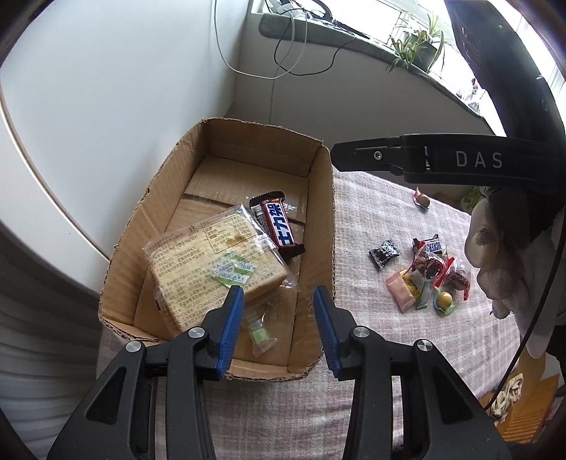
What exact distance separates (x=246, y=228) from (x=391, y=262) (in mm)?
200

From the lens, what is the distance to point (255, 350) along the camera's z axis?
177 mm

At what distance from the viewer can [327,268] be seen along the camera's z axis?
0.177m

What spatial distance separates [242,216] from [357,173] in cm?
23.3

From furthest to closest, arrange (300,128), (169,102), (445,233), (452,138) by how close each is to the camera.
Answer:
(300,128) > (445,233) > (169,102) > (452,138)

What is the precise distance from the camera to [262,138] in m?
0.262

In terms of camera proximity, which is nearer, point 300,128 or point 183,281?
point 183,281

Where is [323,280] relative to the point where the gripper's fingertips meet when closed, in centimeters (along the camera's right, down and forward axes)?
(3.7, 0.3, 4.5)

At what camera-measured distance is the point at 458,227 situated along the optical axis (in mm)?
348

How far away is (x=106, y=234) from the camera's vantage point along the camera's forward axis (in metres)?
0.169

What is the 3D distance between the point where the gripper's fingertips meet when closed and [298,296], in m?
0.084

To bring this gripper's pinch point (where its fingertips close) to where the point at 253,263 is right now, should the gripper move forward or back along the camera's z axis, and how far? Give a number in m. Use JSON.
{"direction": "forward", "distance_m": 0.052}

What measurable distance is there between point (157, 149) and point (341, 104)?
1.847 feet

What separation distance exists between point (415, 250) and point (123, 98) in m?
0.409

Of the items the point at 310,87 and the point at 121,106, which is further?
the point at 310,87

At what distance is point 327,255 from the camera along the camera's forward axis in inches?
7.24

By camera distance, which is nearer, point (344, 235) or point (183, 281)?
point (183, 281)

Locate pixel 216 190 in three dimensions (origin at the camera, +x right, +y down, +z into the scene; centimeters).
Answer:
(-7.6, -5.4, 25.5)

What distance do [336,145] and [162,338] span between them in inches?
8.35

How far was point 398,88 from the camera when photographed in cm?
48.2

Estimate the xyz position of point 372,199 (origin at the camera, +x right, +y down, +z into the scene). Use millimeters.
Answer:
(147, -55, 315)

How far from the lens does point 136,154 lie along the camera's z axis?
0.197 metres

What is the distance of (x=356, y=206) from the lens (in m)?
0.296

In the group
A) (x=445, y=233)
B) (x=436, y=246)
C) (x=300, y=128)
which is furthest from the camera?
(x=300, y=128)

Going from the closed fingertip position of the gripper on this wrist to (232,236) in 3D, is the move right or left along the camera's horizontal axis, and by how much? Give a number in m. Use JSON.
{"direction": "left", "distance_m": 0.039}

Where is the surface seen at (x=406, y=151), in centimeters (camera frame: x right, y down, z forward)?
(4.9, -3.2, 6.8)

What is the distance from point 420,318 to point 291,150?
0.934ft
